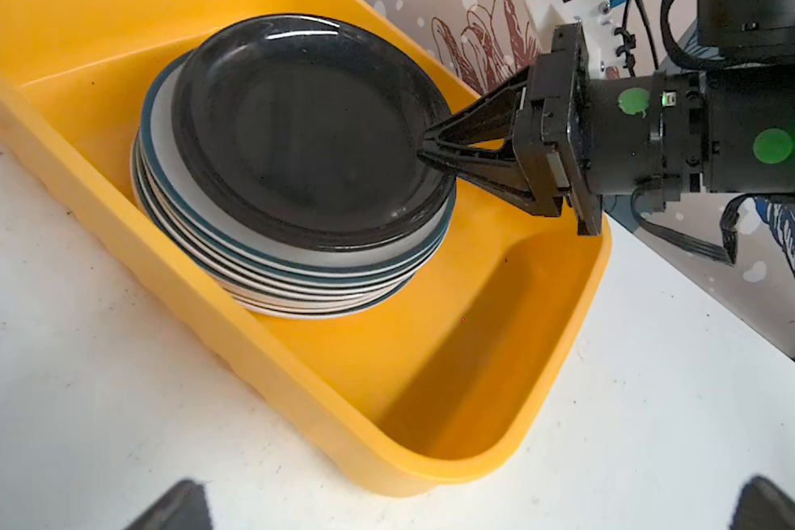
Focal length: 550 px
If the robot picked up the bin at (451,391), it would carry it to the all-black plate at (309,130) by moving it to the left in the frame.
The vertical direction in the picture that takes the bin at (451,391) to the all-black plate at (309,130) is up.
